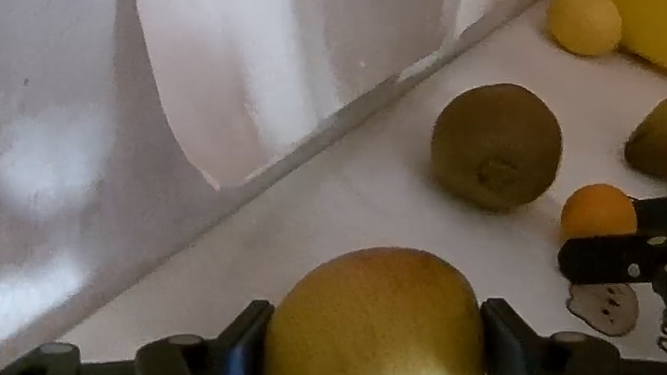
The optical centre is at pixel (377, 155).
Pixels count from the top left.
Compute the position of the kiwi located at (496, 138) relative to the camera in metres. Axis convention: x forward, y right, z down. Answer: 0.229, 0.048, -0.013
